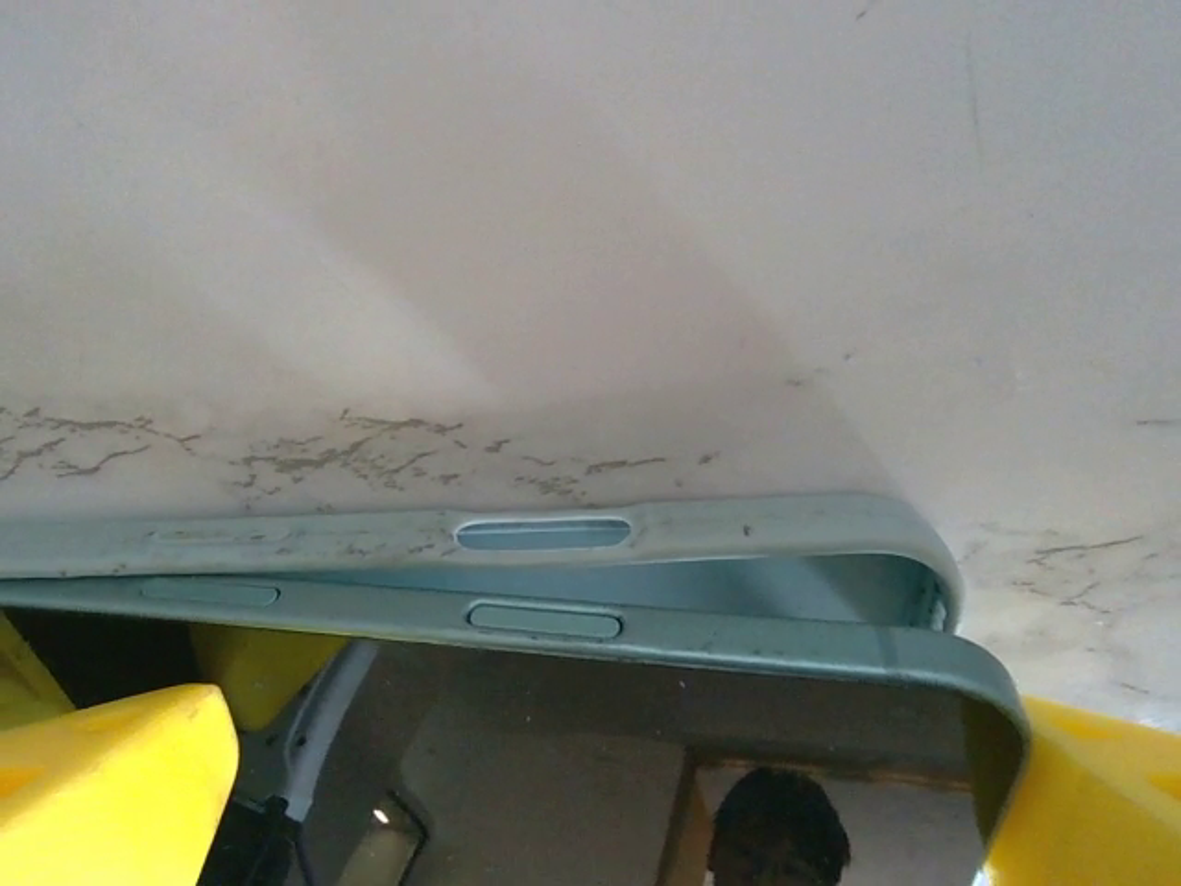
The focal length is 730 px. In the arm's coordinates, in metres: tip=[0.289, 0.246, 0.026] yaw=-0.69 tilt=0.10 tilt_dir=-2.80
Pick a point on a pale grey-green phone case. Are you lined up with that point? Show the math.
Pale grey-green phone case: at (774, 526)
Going straight down, the gripper lands at: (594, 729)
Gap right in the image ≈ 0.021 m
Gap up in the image ≈ 0.024 m
Image right, in the arm's axes = (cos(yaw), sin(yaw)) = (cos(-0.69), sin(-0.69)) = (0.771, -0.637)
Image up, in the arm's axes = (-sin(yaw), cos(yaw)) = (0.637, 0.771)
Move = gap right * image right + gap up * image up = 0.021 * (0.771, -0.637) + 0.024 * (0.637, 0.771) = (0.031, 0.005) m
Goal = tip + move = (0.289, 0.246) + (0.031, 0.005) = (0.320, 0.251) m
Length of the move = sqrt(0.031^2 + 0.005^2) = 0.031 m
Lined up (within 0.02 m)? 0.031 >= 0.02, so no
